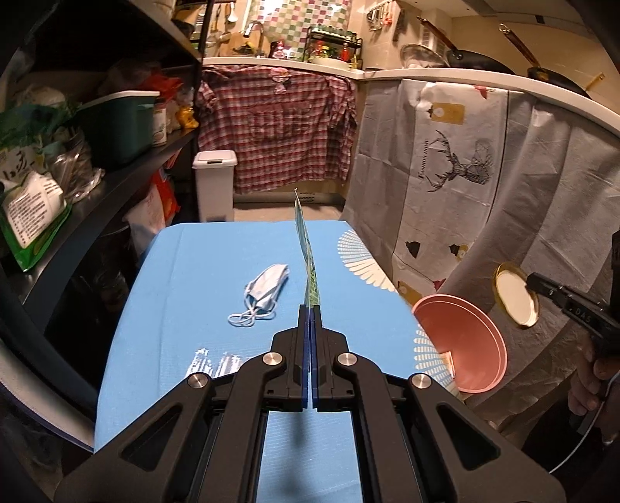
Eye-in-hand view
### Relative to the camera, is the light blue cloth located at (186, 293) nearer than the white lidded bin located at (214, 185)?
yes

### i need the depth for the pink round plastic basin located at (484, 348)
(in centimetres) Digits only.
40.4

### What distance is the red checked shirt located at (278, 128) from the camera at in centimetres? Digits only.
107.3

### Say the depth of the spot at (241, 313). (in centimetres) Digits only.
32.4

### Which is nearest the camera out of the spot at (169, 201) and the spot at (271, 307)?
spot at (271, 307)

### For this image, determine the depth of the spot at (290, 185). (in centimetres) Digits only.
133.2

### Report the point-to-point distance between the red checked shirt located at (278, 128) and the light blue cloth located at (186, 293). (in centimetres) Digits only.
100.5

### What's nearer the camera in this picture, the spot at (247, 431) or the spot at (382, 295)?
spot at (247, 431)

